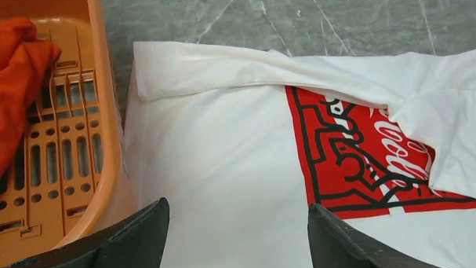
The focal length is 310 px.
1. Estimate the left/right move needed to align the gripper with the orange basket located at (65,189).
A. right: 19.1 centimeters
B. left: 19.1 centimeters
B
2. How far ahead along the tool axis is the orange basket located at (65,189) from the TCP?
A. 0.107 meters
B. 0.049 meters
A
